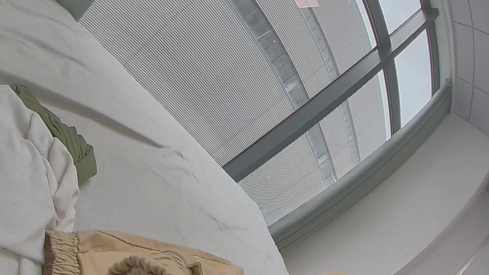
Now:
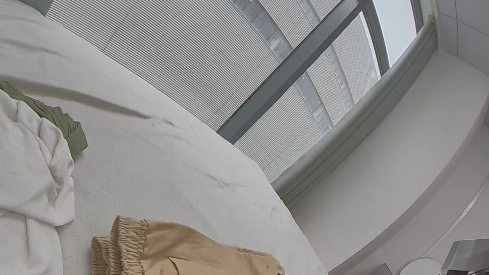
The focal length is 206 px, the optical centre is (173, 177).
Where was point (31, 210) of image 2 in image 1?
[27, 249]
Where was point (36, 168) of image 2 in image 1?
[39, 200]
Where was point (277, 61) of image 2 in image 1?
[291, 106]
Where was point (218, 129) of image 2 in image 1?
[224, 166]
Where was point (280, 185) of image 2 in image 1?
[277, 231]
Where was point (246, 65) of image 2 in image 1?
[262, 107]
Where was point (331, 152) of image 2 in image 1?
[331, 204]
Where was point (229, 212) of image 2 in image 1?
[225, 257]
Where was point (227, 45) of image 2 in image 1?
[248, 85]
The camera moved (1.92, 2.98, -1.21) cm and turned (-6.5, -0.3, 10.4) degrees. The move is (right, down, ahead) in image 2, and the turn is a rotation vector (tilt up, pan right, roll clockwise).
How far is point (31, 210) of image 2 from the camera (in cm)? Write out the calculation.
Same point in image 1: (27, 249)
Lens distortion: too large to triangulate
Depth: about 14.7 cm
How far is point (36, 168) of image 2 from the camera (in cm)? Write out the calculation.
Same point in image 1: (39, 200)
Lens distortion: too large to triangulate
Depth: about 17.1 cm
